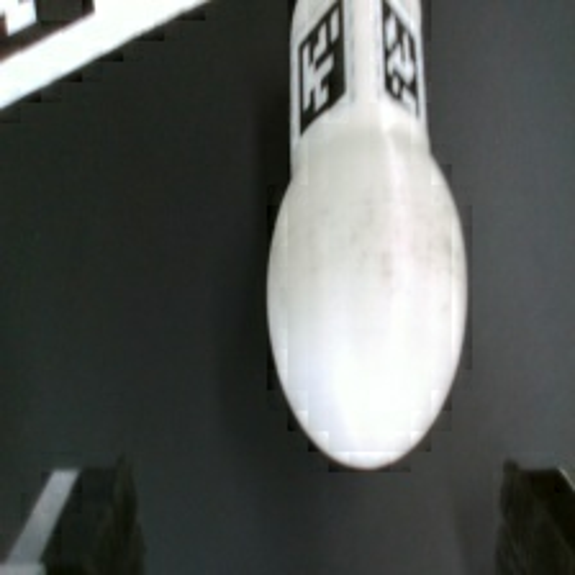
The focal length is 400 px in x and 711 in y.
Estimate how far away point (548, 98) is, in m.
0.167
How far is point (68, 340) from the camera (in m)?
0.158
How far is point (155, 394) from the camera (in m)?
0.156
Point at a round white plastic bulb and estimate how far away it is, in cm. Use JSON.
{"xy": [368, 275], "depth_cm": 10.1}
